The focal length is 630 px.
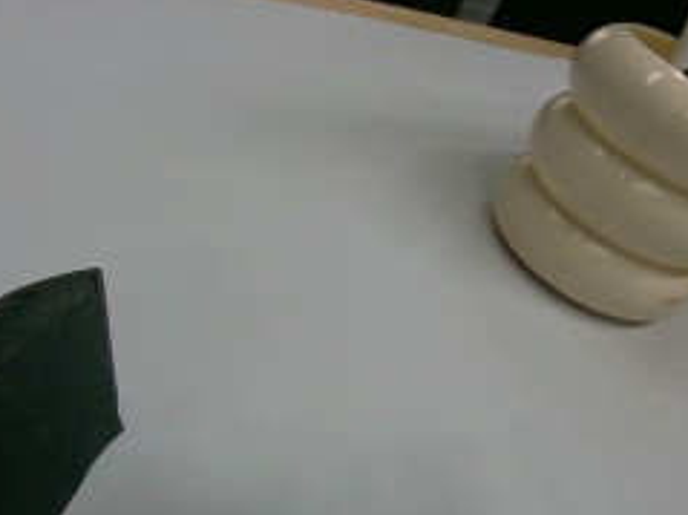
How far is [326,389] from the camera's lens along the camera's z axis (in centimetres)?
18.5

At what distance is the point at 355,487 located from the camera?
6.47 inches

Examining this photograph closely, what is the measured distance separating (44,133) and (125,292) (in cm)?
8.2

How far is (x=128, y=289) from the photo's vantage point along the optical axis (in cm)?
18.7

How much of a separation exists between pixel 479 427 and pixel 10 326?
0.518 feet

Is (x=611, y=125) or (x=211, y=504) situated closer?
(x=211, y=504)

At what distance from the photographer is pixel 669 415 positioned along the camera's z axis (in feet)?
0.774

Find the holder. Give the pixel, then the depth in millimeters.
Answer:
[640,197], 234 millimeters

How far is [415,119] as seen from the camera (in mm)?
356

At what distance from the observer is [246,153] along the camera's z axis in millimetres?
266

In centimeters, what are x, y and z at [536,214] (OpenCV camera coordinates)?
(8.2, -1.8, 26.4)

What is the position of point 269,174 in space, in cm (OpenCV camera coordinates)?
(-3.1, -3.4, 26.1)

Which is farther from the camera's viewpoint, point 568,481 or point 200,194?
point 200,194

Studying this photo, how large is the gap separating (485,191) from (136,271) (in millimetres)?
189

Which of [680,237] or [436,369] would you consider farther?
[680,237]

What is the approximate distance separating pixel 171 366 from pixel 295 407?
0.119ft

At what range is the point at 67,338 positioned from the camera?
7.3 cm

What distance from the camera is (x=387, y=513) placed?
0.162 m
